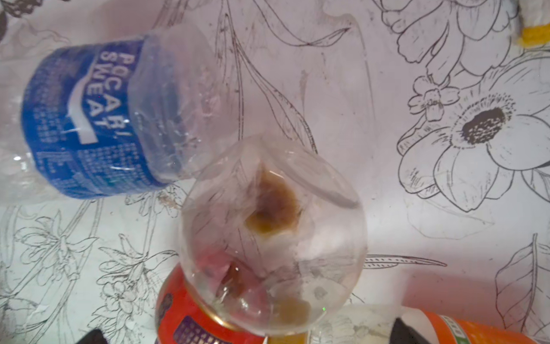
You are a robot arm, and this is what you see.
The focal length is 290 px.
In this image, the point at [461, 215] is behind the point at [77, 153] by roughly 0.066 m.
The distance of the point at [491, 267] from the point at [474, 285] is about 0.013 m.
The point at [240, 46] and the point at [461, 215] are 0.152 m apart.
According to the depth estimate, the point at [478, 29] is 0.165 m from the camera.
